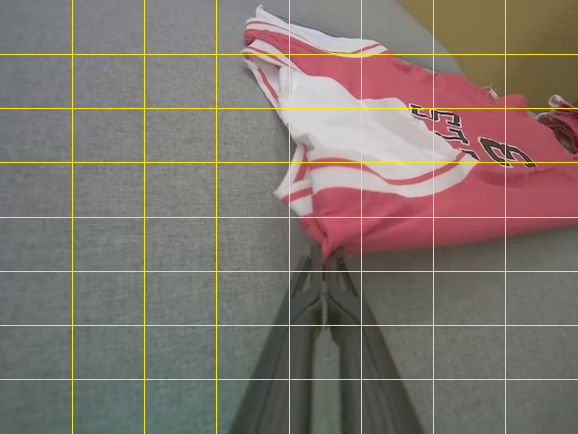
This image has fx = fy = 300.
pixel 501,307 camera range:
6 inches.
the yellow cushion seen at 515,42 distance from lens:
24 inches.
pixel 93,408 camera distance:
3 inches.
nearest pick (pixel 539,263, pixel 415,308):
Pixel 415,308.
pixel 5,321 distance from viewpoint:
4 inches.
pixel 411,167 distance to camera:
7 inches.
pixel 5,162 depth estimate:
5 inches.
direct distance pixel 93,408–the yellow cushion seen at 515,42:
35 inches.
